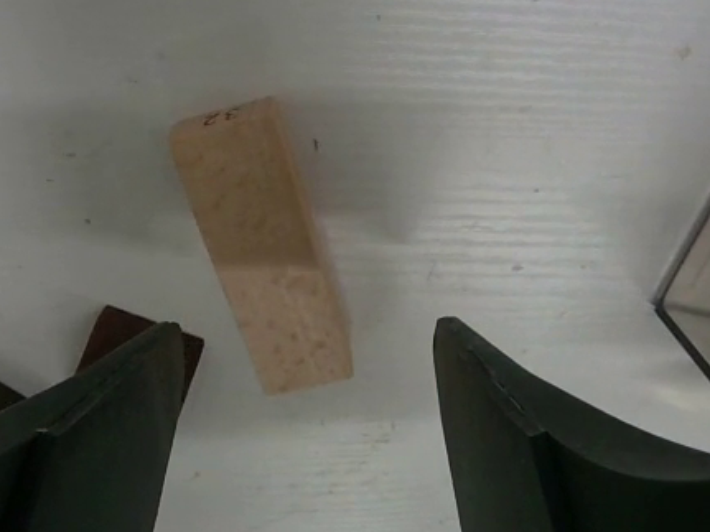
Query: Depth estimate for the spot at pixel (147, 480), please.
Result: ~11.9 centimeters
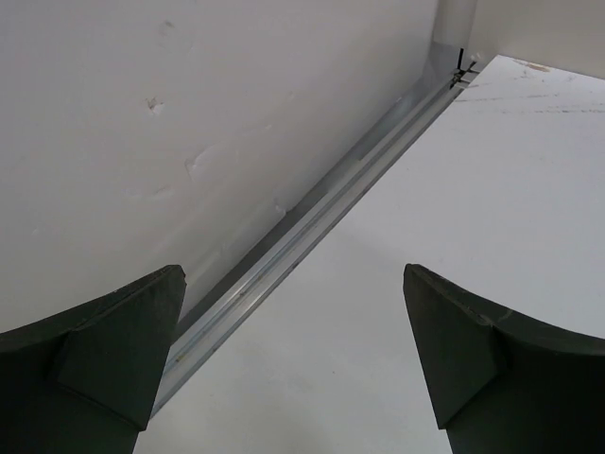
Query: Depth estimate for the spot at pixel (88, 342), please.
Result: ~8.7 centimeters
